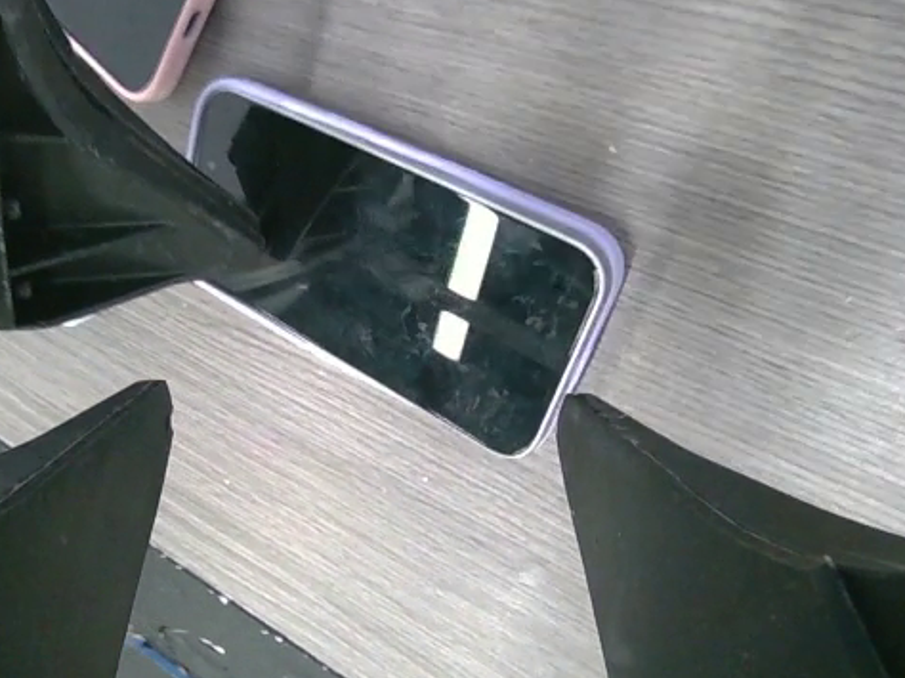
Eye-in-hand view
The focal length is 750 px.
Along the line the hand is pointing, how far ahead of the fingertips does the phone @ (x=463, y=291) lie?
6.6 cm
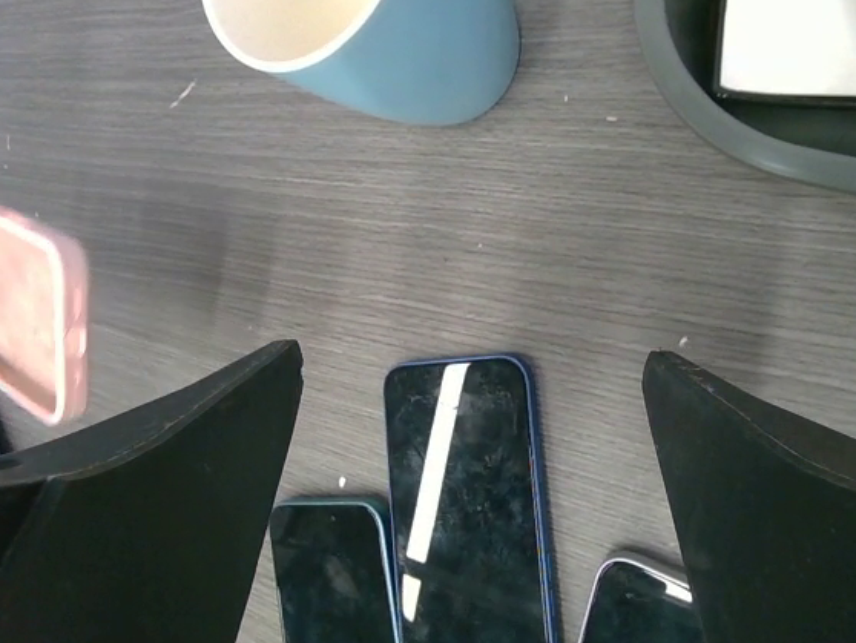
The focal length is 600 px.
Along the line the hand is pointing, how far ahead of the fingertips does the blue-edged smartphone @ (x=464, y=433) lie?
3.4 cm
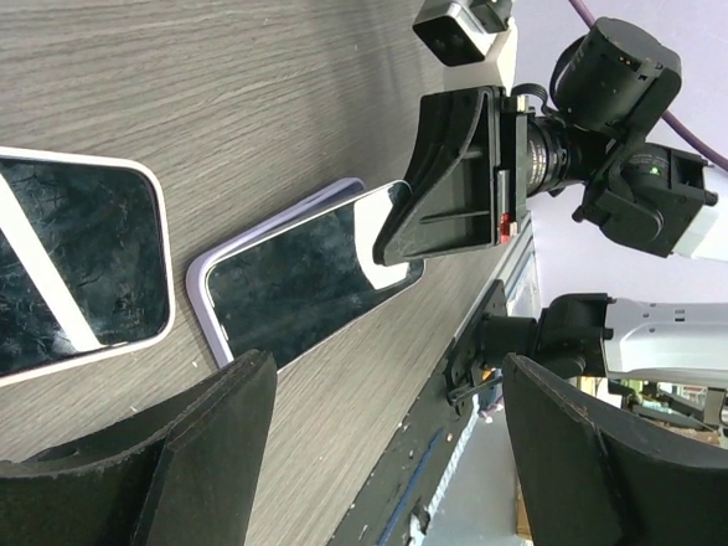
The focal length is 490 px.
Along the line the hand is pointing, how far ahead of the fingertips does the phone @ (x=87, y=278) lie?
3.9 cm
